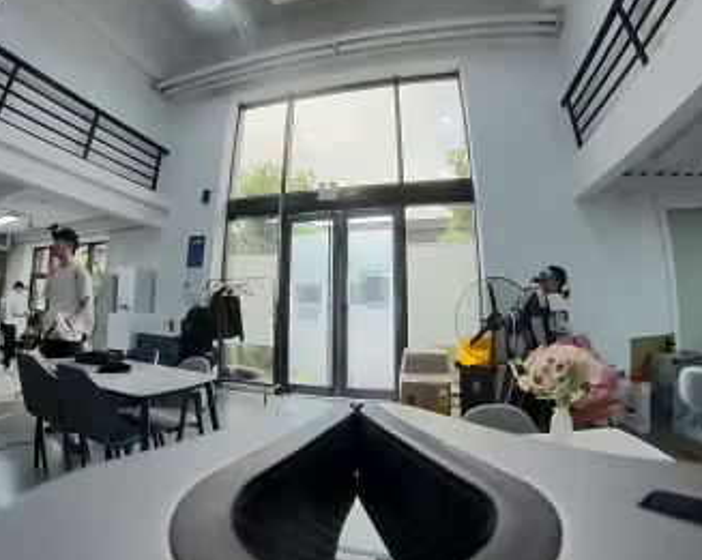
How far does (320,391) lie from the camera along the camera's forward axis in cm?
409.3

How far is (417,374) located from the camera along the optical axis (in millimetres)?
3328

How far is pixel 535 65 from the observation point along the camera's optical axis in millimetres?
3473

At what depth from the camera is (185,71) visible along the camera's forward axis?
448.1 cm

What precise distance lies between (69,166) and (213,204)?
193.8cm

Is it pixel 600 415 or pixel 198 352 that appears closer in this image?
pixel 600 415

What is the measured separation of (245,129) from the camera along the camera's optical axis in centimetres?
474.5

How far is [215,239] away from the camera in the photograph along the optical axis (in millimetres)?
4363

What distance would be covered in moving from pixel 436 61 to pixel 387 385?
4387 mm

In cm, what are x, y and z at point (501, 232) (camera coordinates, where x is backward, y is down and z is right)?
(-345.3, -51.8, 171.4)

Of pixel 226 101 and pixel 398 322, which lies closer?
pixel 398 322

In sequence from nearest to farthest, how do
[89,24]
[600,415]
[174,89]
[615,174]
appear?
[600,415] → [615,174] → [89,24] → [174,89]

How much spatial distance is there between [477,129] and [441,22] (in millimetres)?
1538

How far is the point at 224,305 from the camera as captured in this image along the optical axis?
159.03 inches

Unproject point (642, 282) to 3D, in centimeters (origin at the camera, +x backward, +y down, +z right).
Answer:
(-296.8, 10.8, 334.4)

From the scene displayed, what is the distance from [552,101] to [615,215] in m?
1.665

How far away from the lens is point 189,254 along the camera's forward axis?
171.46 inches

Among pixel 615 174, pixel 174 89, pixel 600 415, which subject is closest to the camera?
pixel 600 415

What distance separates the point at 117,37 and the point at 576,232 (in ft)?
21.844

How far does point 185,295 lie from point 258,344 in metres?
1.242

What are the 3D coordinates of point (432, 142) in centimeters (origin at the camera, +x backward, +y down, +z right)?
(-402.1, -183.8, 109.7)

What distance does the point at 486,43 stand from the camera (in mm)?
3665

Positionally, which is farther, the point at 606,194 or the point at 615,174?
the point at 606,194
